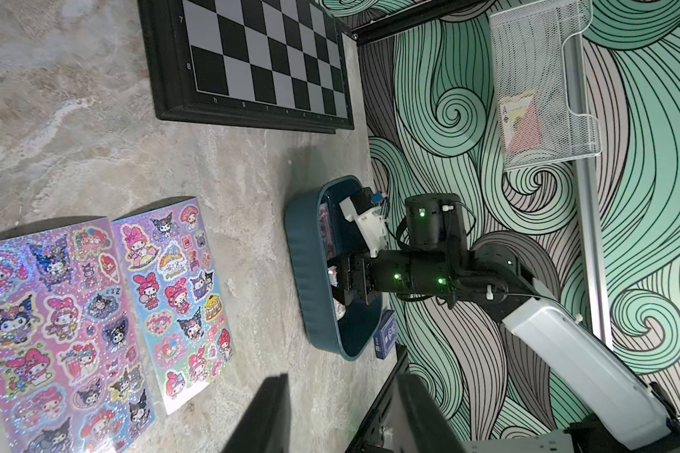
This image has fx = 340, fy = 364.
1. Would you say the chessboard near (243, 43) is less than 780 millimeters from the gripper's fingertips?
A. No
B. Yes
B
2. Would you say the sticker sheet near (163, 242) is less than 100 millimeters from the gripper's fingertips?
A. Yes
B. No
B
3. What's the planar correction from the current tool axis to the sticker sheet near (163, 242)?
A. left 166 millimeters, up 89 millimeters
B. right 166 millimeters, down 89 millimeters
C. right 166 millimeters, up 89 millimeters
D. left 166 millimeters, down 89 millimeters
D
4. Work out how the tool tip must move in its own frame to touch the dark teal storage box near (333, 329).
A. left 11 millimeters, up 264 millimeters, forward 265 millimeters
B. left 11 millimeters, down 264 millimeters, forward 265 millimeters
B
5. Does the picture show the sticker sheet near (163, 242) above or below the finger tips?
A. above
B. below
A
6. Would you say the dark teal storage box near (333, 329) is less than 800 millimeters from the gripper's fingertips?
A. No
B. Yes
B
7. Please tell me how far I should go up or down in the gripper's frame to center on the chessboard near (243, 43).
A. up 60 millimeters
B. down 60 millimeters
A
